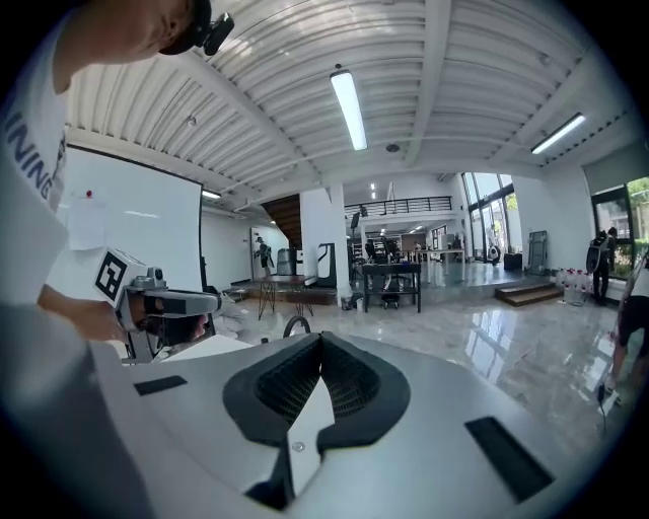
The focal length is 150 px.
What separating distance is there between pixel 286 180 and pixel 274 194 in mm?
471

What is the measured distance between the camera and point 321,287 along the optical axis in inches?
146.05

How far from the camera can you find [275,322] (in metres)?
2.496

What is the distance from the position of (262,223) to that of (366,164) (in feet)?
13.389

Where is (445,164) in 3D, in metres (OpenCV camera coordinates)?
(2.528, -1.854, 2.312)

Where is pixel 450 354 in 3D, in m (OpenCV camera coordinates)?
(1.399, 1.048, 1.186)

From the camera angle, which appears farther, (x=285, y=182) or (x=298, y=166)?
(x=285, y=182)

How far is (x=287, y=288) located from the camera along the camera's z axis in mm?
3861

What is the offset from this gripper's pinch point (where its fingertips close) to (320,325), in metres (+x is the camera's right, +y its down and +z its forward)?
(0.020, 1.055, 2.229)

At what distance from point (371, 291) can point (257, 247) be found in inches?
157.85

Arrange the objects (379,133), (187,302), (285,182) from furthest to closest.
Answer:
1. (285,182)
2. (379,133)
3. (187,302)

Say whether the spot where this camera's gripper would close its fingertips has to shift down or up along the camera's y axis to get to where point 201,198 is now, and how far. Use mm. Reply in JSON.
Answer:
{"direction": "up", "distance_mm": 513}

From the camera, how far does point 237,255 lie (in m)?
4.686

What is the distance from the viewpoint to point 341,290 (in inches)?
120.82

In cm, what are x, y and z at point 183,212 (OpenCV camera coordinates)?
(-97.0, -31.4, 85.4)

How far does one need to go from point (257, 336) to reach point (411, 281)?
3392mm

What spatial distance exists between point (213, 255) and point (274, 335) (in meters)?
3.313

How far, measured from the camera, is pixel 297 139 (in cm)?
206.5

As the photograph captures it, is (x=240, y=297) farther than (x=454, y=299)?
Yes

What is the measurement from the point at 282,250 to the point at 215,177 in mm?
2865

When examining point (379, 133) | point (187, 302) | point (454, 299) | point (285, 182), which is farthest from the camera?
point (285, 182)

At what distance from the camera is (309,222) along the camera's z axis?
381.9 centimetres

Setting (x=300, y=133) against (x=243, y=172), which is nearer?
(x=300, y=133)

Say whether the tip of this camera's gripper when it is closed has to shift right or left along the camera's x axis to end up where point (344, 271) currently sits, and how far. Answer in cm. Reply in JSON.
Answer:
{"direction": "right", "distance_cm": 50.7}

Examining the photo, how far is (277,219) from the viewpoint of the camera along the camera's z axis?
4847 mm

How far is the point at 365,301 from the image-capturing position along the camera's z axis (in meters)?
2.725

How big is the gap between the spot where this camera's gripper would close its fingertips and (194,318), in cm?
21.4
